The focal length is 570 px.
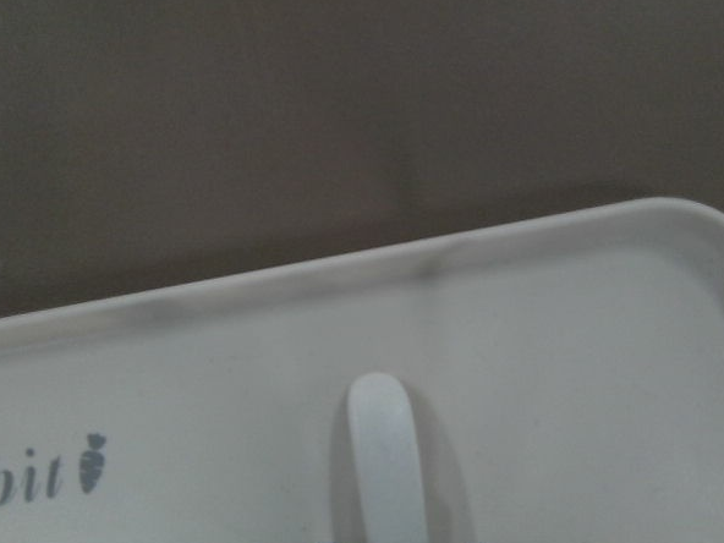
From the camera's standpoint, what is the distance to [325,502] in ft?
0.536

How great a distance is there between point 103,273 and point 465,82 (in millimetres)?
118

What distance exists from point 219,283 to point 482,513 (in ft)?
0.327

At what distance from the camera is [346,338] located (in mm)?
163

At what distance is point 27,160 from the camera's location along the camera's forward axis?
16.5 cm

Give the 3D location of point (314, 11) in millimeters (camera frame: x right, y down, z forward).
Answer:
(-14, -75, 164)

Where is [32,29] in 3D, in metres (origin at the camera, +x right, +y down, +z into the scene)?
(-0.096, -0.071, 0.165)

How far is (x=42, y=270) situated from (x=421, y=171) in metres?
0.114

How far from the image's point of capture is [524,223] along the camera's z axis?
0.159 metres

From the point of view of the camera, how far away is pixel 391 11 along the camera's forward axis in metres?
0.164

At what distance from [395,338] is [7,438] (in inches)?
4.57

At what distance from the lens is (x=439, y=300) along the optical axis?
16.3cm

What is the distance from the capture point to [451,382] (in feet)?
0.535

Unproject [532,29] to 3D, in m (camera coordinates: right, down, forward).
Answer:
(0.049, -0.070, 0.164)

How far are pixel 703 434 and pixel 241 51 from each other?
17.2 centimetres

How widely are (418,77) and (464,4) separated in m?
0.025

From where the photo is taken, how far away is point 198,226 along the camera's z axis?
16.5cm

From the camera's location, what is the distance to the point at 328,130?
0.164 m
